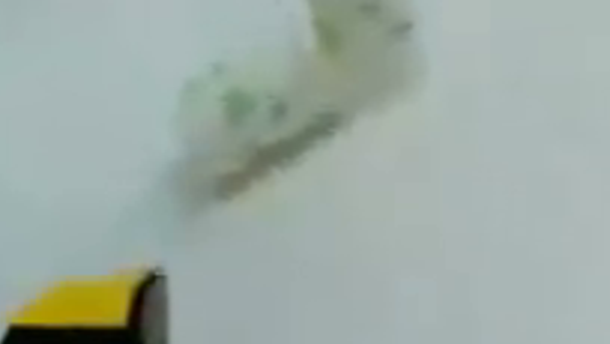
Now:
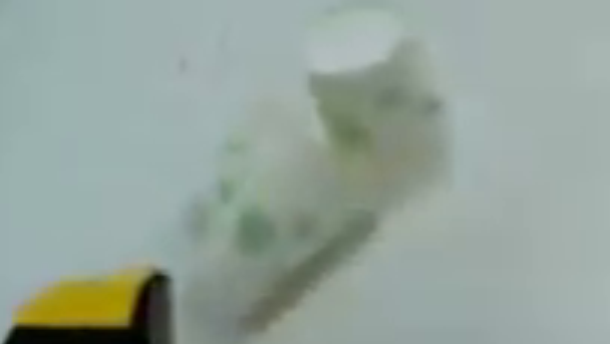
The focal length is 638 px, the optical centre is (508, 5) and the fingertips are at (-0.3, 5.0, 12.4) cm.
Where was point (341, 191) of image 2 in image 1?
[316, 87]
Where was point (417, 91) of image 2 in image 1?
[393, 12]
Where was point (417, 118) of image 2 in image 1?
[391, 35]
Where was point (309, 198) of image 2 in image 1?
[287, 87]
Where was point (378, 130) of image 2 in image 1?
[351, 36]
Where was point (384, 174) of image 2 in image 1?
[354, 78]
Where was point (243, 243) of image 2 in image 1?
[224, 117]
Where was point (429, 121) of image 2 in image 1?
[402, 39]
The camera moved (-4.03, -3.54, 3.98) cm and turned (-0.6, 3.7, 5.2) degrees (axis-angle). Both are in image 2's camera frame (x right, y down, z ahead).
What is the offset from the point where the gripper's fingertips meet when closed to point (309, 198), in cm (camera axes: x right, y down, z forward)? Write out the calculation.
In image 1: (287, 87)
Lens distortion: too large to triangulate
Depth by eye ≈ 25.7 cm
Right of the camera ≈ -8.6 cm
Down from the camera ≈ 8.4 cm
From the fingertips = (right, down, depth) - fingertips = (-8.6, 8.4, 25.7) - (-0.3, 5.0, 12.4) = (-8.3, 3.4, 13.3) cm
Would closing now pinch that exact spot? no
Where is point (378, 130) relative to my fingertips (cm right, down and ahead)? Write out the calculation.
In image 1: (351, 36)
Lens distortion: small
With the camera's turn undone = (351, 36) rotated by (0.6, -3.7, -5.2) degrees = (310, 46)
Parallax in y = 46 - 130 = -84 px
Pixels from centre = 46 - 5 = 41 px
Depth = (focal length × move down - pixels from centre × move ahead) / parallax = (638 × (-3.54) - 41 × 3.98) / (-84) = (-2258.52 - 163.18) / (-84) = -2421.7 / (-84) = 28.8 cm
Right of the camera ≈ -6.1 cm
Down from the camera ≈ 5.8 cm
From the fingertips = (right, down, depth) - fingertips = (-6.1, 5.8, 28.8) - (-0.3, 5.0, 12.4) = (-5.8, 0.8, 16.4) cm
Would closing now pinch that exact spot? no
